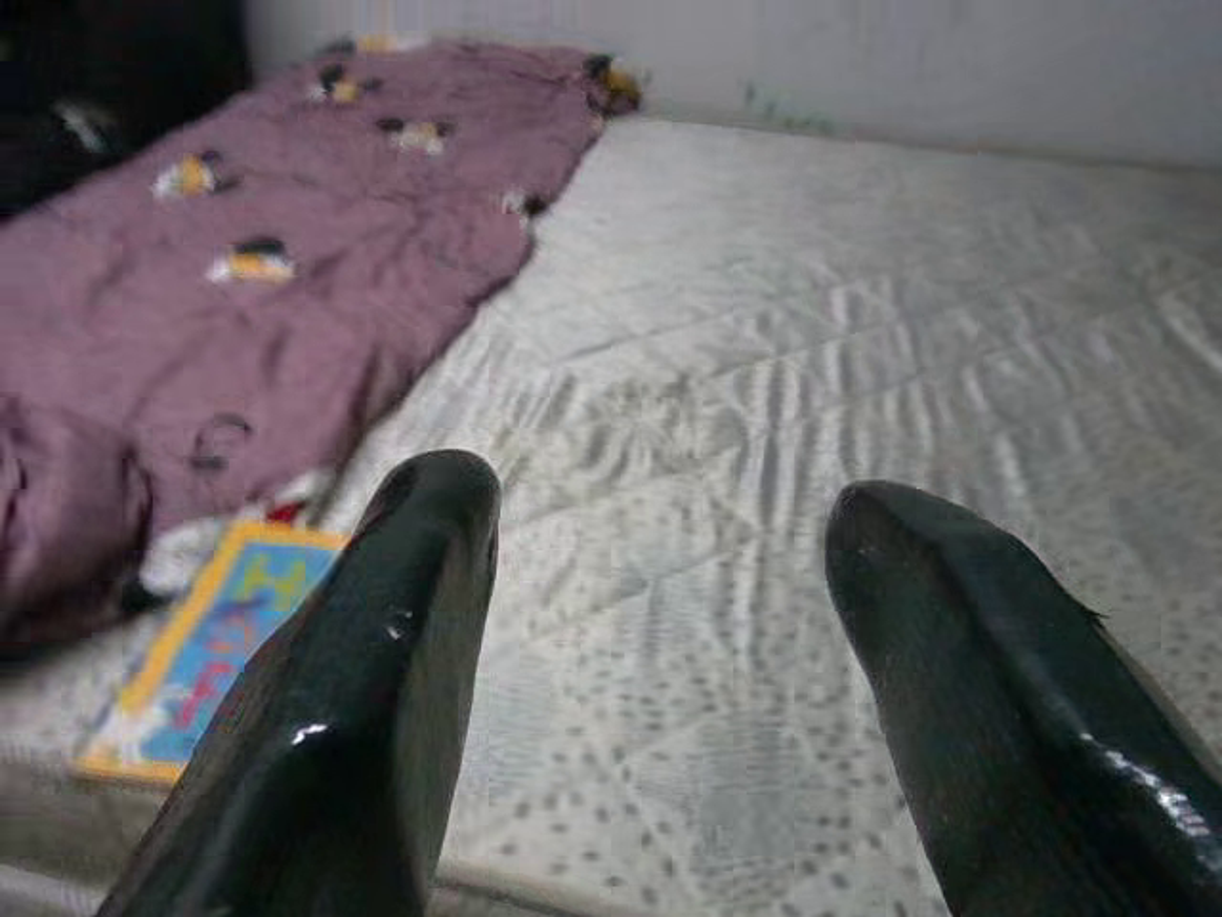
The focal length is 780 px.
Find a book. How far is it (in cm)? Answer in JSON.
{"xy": [264, 568], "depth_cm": 52.5}
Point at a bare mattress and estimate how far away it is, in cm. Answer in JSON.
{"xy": [749, 323], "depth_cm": 83.7}
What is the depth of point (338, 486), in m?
0.603
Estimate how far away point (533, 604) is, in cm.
52.4
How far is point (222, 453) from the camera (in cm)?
59.5
